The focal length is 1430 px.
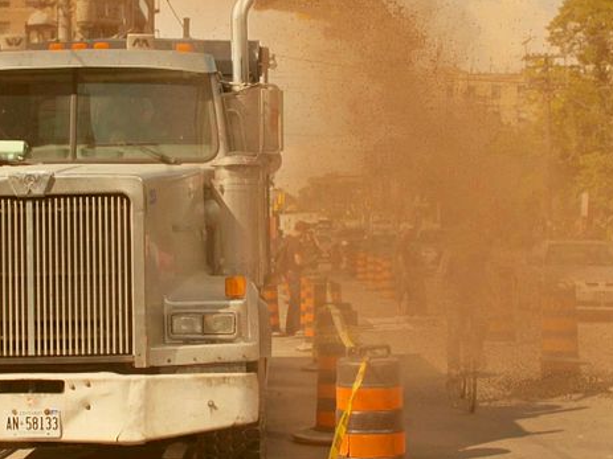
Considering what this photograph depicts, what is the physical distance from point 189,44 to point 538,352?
10203mm

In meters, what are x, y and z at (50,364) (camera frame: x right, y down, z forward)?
(-1.57, 0.83, 8.69)

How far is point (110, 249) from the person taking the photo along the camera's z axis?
28.2ft

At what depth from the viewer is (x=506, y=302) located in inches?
951

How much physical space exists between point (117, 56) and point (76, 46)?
652 millimetres

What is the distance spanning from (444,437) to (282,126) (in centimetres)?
367

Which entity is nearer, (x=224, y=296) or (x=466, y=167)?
(x=224, y=296)

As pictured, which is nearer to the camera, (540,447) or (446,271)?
(540,447)

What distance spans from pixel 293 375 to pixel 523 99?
59852 millimetres

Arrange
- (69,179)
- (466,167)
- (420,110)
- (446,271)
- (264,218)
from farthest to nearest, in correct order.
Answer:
1. (466,167)
2. (420,110)
3. (446,271)
4. (264,218)
5. (69,179)

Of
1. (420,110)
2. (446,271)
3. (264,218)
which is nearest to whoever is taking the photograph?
(264,218)

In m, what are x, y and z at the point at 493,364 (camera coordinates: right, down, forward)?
(2.48, 1.80, 19.26)

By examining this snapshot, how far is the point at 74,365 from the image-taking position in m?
8.73

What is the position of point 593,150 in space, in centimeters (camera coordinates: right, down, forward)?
(1392, -386, 7059)

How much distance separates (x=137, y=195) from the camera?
338 inches

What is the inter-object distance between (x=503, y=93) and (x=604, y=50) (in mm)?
15066

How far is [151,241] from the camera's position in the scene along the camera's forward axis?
8.68 metres

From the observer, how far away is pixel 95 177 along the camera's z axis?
8.59 meters

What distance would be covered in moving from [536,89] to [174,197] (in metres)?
65.0

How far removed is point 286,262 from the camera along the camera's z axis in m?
27.2

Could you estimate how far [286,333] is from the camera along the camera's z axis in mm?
25810

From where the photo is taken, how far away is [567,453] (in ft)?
38.9

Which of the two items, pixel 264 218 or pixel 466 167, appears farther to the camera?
pixel 466 167
